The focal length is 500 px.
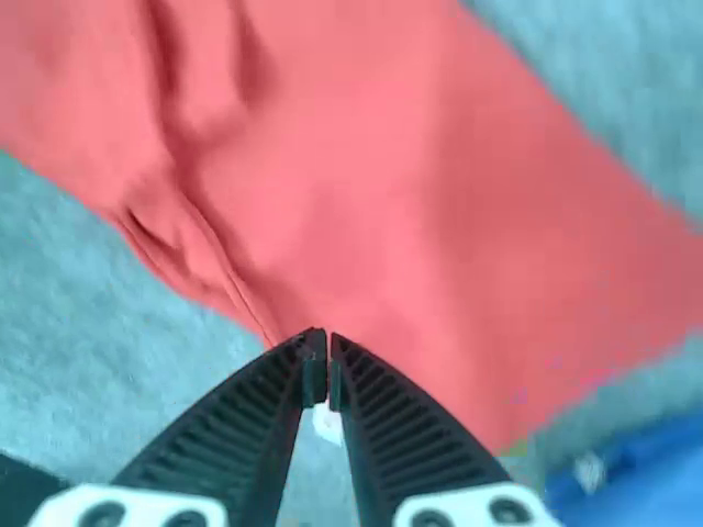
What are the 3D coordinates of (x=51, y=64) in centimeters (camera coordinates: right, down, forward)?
(-10.0, -6.6, 16.9)

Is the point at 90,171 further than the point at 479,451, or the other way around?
the point at 90,171

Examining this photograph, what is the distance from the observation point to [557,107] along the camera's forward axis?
0.562ft

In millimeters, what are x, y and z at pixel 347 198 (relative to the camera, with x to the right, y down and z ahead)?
(0, -24, 189)

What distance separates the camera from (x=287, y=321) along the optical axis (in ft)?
0.71

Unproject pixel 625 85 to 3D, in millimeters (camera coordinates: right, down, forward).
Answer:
(93, -58, 167)

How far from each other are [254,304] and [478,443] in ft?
0.45

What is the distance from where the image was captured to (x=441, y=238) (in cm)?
19.4

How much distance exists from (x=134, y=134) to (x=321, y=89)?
69mm

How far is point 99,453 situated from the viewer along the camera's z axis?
262 mm

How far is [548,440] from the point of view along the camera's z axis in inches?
9.72

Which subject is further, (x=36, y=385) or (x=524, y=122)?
(x=36, y=385)

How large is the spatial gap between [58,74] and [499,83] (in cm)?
15.0

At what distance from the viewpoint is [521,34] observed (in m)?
0.16

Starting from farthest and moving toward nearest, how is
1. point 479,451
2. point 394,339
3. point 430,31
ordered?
point 394,339 > point 430,31 > point 479,451

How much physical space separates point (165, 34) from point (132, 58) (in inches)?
0.55

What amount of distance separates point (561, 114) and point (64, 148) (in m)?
0.18

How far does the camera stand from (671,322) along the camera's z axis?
8.32 inches

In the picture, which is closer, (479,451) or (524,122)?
(479,451)

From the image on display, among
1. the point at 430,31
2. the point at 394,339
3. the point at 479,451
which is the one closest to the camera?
the point at 479,451

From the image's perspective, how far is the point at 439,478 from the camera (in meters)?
0.08

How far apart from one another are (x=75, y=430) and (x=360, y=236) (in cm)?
18.1

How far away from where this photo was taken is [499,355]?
221 mm
